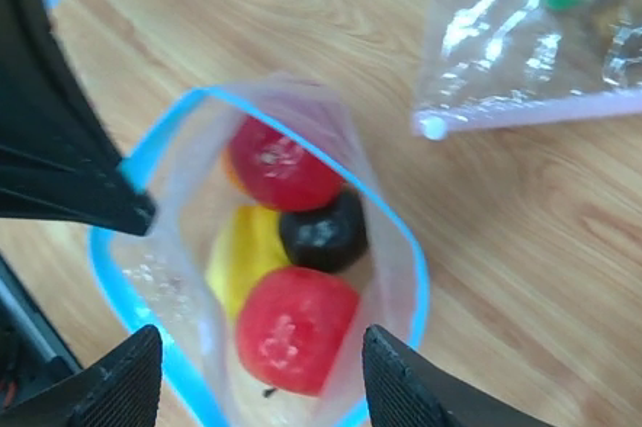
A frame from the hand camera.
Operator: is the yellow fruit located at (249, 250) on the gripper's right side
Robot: no
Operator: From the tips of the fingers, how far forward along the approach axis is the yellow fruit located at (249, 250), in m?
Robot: around 0.184m
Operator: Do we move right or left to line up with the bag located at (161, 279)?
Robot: left
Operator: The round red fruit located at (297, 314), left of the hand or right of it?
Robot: right
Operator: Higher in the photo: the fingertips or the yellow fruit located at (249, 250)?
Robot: the yellow fruit located at (249, 250)
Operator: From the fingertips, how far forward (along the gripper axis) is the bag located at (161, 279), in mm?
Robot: around 79mm
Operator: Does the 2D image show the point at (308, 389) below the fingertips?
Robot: yes
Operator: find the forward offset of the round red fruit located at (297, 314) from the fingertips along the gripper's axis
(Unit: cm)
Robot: around 10.3cm
